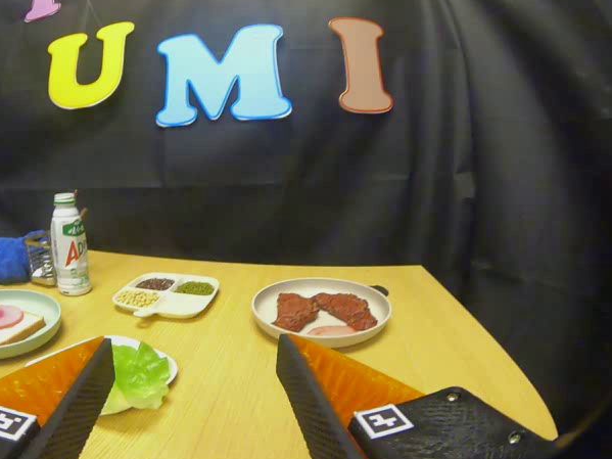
Which is more close to camera, the point at (73, 265) or the point at (439, 255)?
(A) the point at (439, 255)
(B) the point at (73, 265)
B
Which is more close to camera, the point at (313, 233) or the point at (302, 385)?
(A) the point at (302, 385)
(B) the point at (313, 233)
A
Which is more close to camera, the point at (126, 194) or the point at (433, 36)?
(A) the point at (126, 194)
(B) the point at (433, 36)
B
